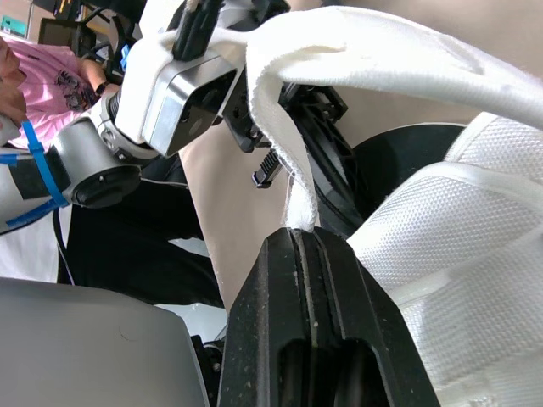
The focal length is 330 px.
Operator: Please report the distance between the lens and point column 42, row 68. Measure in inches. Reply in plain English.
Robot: Point column 42, row 68 is at a depth of 38.0 inches.
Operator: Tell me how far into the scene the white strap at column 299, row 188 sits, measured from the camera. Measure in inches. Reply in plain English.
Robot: The photo places the white strap at column 299, row 188 at a depth of 3.4 inches.
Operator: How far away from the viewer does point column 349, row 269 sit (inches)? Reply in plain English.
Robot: Seen from the camera, point column 349, row 269 lies at a depth of 2.7 inches.
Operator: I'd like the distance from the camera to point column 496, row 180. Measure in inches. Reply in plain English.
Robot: The z-distance from the camera to point column 496, row 180 is 4.5 inches.
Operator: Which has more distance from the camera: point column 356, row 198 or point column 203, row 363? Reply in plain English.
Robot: Looking at point column 203, row 363 and point column 356, row 198, the one further back is point column 203, row 363.
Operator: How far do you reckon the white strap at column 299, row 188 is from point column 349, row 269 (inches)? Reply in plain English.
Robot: A straight line from the white strap at column 299, row 188 to point column 349, row 269 would be 1.1 inches long.
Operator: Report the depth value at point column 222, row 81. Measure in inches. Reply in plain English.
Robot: The depth of point column 222, row 81 is 6.4 inches.
